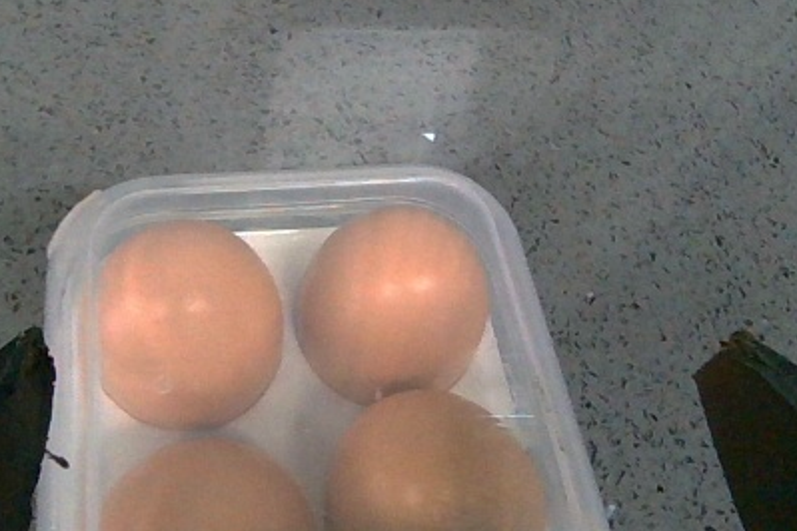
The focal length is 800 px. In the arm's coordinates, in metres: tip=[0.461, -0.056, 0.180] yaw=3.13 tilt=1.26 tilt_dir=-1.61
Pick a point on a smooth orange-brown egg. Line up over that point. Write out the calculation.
Smooth orange-brown egg: at (392, 302)
Going straight down, the gripper lands at: (326, 503)
Error right in the image ≈ 0.013 m
Error up in the image ≈ 0.035 m
Image right, in the arm's axes = (cos(yaw), sin(yaw)) = (cos(3.13), sin(3.13)) = (-1.000, 0.012)
Image up, in the arm's axes = (-sin(yaw), cos(yaw)) = (-0.012, -1.000)
Move = error right * image right + error up * image up = 0.013 * (-1.000, 0.012) + 0.035 * (-0.012, -1.000) = (-0.013, -0.035) m
Goal = tip + move = (0.461, -0.056) + (-0.013, -0.035) = (0.448, -0.091) m
Length of the move = sqrt((-0.013)^2 + (-0.035)^2) = 0.037 m
Lined up already (within 0.02 m)? 0.037 >= 0.02, so no
